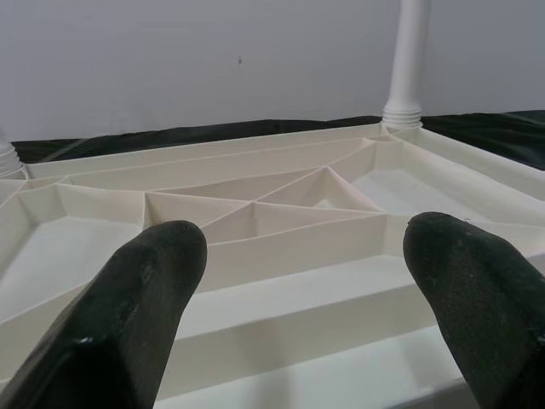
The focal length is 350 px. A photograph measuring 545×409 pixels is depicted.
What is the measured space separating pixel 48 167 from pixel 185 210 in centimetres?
17.4

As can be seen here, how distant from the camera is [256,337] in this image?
163mm

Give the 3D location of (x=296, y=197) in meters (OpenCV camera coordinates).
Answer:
(0.019, -0.006, 0.298)

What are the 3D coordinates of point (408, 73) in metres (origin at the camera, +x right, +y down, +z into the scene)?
(0.159, -0.155, 0.409)

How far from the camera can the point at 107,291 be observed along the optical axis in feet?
0.21

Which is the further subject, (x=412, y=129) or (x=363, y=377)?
(x=412, y=129)

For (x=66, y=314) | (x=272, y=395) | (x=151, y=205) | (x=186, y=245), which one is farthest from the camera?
(x=151, y=205)

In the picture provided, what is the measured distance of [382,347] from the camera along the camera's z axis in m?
0.17

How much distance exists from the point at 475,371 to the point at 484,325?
0.01 meters

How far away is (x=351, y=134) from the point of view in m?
0.42

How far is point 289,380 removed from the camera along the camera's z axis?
0.16 m

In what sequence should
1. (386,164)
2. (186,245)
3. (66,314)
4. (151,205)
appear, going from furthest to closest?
1. (386,164)
2. (151,205)
3. (186,245)
4. (66,314)

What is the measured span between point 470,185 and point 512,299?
26.5cm

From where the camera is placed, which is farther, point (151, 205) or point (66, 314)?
point (151, 205)

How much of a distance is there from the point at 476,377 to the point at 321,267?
15.0cm

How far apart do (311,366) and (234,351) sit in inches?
1.46

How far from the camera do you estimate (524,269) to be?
66 mm

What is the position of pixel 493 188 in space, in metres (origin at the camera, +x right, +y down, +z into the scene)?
(0.173, -0.013, 0.272)

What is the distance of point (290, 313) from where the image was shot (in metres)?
0.17

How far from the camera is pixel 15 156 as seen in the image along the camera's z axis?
324mm

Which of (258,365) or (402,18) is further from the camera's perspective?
(402,18)

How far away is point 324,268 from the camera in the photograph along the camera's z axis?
223mm

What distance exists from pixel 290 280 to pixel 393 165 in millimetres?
239
